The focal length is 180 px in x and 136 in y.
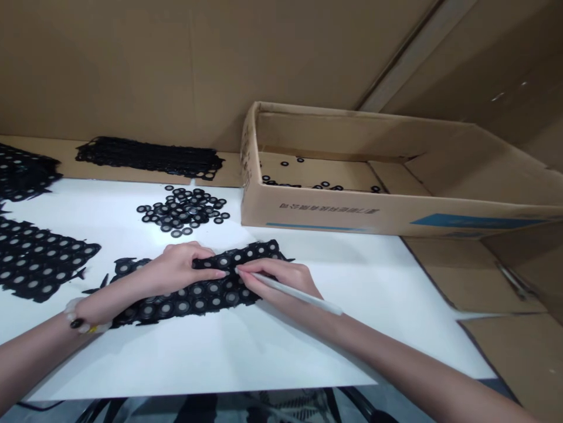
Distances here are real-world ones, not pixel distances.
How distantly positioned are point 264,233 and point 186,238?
0.14 metres

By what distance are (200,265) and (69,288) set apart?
183 millimetres

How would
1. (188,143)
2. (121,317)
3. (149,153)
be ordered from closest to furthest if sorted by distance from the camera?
(121,317) < (149,153) < (188,143)

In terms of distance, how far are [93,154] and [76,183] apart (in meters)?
0.11

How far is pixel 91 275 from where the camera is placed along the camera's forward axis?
0.20m

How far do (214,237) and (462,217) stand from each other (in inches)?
14.98

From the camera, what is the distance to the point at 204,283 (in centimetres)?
24.1

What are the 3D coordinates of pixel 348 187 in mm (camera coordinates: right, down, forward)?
(150, -74, 493)

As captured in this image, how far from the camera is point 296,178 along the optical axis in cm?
46.4

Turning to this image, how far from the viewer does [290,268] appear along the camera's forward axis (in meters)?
0.23

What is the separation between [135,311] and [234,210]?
0.26 m

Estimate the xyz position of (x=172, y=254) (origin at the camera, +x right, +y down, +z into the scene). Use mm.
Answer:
(-132, 71, 202)

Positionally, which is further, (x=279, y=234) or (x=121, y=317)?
(x=279, y=234)

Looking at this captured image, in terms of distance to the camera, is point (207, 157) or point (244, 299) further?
point (207, 157)

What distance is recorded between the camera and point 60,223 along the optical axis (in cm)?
22.3

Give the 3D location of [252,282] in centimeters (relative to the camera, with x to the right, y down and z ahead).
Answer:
(-3.7, 11.8, 23.1)

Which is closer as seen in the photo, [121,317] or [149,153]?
[121,317]

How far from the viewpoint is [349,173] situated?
52.8cm

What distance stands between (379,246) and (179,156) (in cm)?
50.6

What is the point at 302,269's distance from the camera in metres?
0.23

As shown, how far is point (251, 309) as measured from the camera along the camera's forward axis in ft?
0.84

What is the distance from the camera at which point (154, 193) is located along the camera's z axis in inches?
12.81

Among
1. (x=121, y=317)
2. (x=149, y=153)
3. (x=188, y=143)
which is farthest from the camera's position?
(x=188, y=143)
